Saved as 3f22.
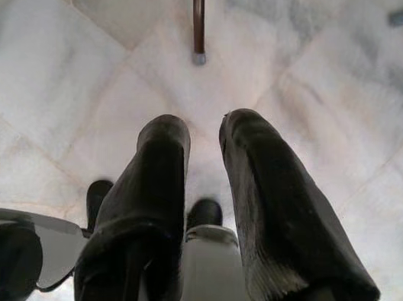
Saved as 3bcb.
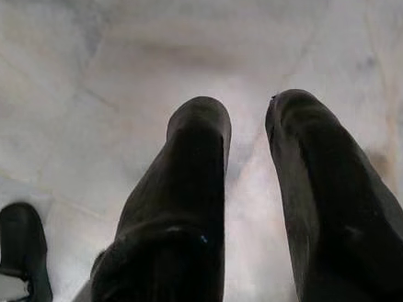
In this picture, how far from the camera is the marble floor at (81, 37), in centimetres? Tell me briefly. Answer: It's 67.2 cm away.
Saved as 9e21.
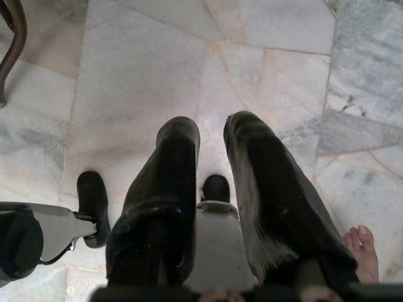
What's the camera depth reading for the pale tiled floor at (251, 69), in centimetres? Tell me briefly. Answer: About 66.0 cm.
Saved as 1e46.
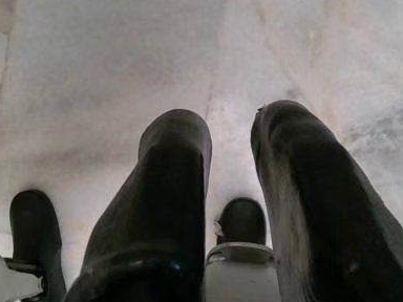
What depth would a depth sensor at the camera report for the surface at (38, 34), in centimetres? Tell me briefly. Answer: The depth is 67.5 cm.
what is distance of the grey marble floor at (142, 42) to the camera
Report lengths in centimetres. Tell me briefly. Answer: Depth: 66.5 cm.
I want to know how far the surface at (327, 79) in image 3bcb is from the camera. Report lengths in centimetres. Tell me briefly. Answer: Close to 66.8 cm.
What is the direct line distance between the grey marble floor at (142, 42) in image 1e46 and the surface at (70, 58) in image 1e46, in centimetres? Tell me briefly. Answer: 11.5 cm
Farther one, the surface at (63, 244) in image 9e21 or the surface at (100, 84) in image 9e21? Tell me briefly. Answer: The surface at (100, 84) in image 9e21 sits farther back.
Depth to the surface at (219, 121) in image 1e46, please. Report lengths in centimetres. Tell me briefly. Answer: Estimated at 65.8 cm.
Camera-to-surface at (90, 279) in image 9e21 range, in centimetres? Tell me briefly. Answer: It's about 67.5 cm away.
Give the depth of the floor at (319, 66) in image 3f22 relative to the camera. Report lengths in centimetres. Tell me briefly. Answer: Close to 65.0 cm.
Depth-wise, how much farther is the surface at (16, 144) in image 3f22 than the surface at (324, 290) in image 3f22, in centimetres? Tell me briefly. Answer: About 59.0 cm further away.
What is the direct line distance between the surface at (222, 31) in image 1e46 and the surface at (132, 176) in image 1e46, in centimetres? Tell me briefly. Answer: Close to 60.2 cm.
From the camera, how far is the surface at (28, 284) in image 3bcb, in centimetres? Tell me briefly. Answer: Roughly 63.8 cm.
